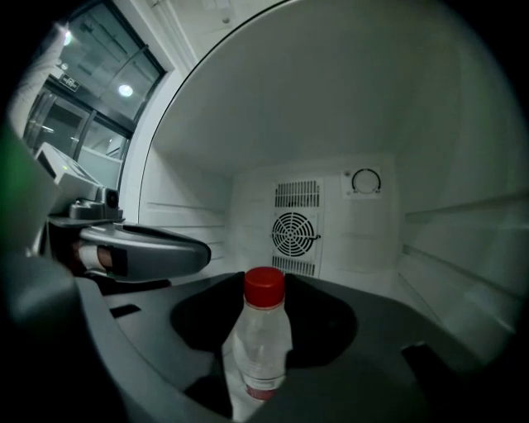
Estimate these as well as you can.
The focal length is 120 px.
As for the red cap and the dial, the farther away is the dial.
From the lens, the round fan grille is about two hundred fifteen millimetres away.
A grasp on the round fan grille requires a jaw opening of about eighty-two millimetres.
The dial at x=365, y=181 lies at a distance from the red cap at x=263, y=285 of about two hundred five millimetres.
